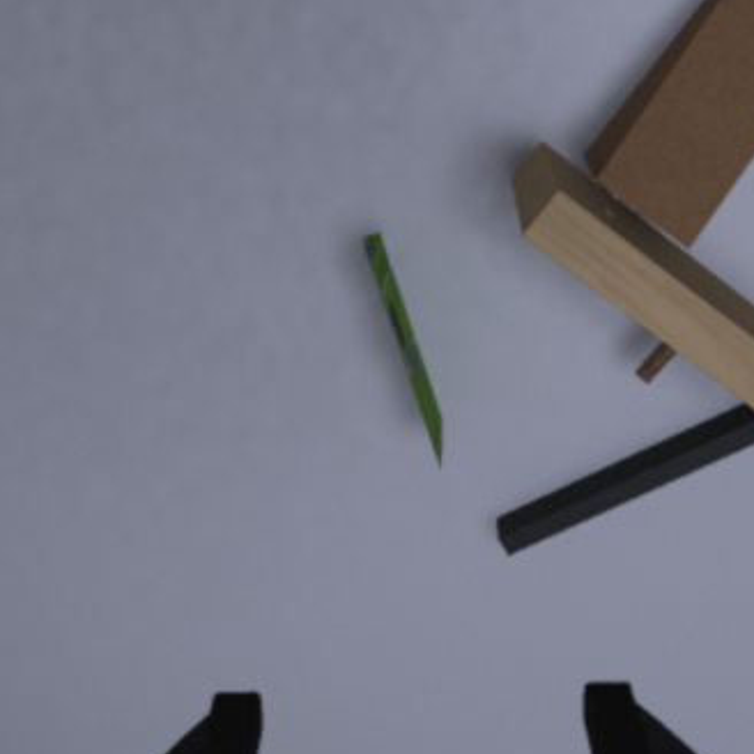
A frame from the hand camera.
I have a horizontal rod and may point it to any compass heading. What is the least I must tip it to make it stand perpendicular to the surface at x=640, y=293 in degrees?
around 90 deg
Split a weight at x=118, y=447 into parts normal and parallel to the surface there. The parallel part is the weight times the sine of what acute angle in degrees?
around 0 deg
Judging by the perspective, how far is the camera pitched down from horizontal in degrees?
around 65 deg
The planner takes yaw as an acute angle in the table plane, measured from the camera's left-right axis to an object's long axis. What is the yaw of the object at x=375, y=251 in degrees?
around 72 deg
